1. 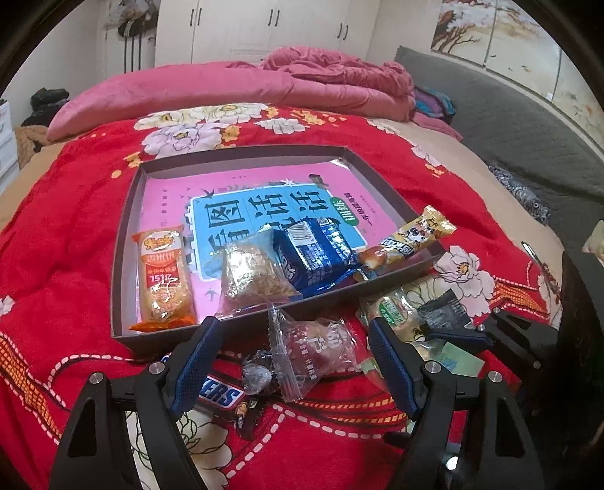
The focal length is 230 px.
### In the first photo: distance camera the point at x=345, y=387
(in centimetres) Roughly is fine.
14 cm

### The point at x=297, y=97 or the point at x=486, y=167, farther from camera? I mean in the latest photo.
the point at x=486, y=167

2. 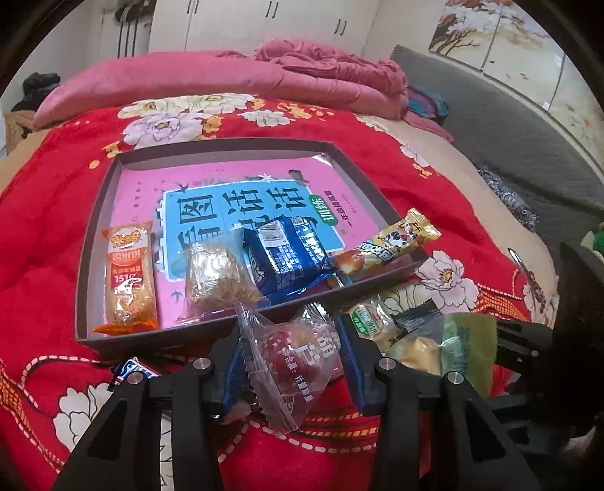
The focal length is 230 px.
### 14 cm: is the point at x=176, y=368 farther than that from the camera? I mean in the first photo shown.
no

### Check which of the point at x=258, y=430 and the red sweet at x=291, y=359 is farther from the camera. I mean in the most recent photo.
the point at x=258, y=430

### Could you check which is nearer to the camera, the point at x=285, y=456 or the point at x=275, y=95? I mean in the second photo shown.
the point at x=285, y=456

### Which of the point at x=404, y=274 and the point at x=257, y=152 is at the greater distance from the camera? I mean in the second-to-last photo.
the point at x=257, y=152

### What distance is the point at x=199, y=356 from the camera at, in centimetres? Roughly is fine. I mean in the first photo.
8 cm

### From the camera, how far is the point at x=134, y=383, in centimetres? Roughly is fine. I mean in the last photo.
6 cm

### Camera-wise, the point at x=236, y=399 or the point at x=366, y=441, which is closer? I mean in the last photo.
the point at x=236, y=399

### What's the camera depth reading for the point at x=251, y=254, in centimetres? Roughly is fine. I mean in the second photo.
18 cm

